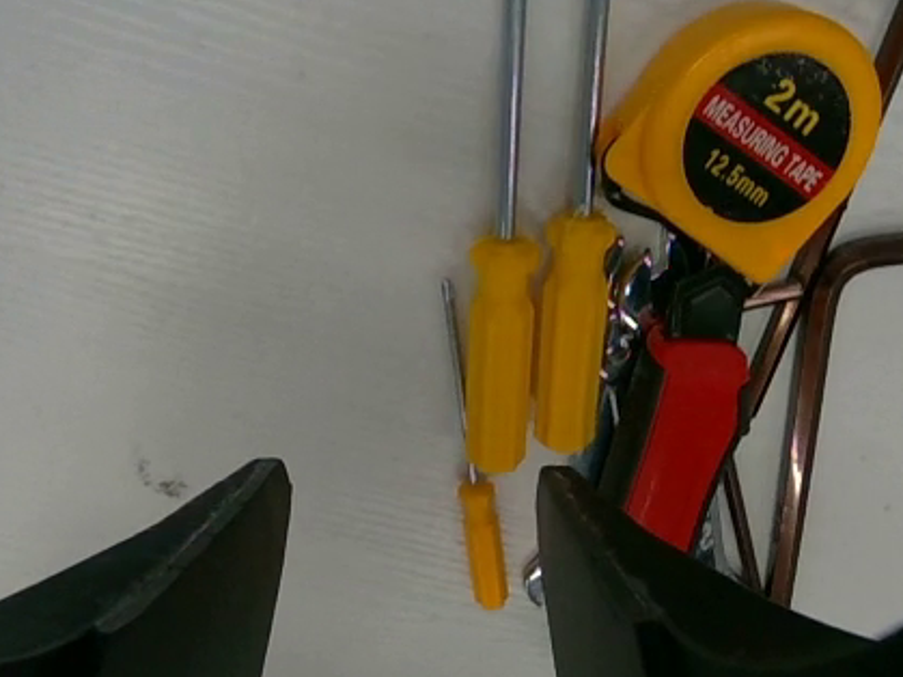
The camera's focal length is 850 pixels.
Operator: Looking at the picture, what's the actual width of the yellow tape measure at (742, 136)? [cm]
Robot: The yellow tape measure at (742, 136): about 5.7 cm.
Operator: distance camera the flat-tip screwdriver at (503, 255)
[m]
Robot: Around 0.212 m.
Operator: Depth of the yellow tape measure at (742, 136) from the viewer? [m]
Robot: About 0.191 m from the camera.
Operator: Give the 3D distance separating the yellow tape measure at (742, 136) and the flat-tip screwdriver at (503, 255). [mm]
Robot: Straight line: 62 mm.
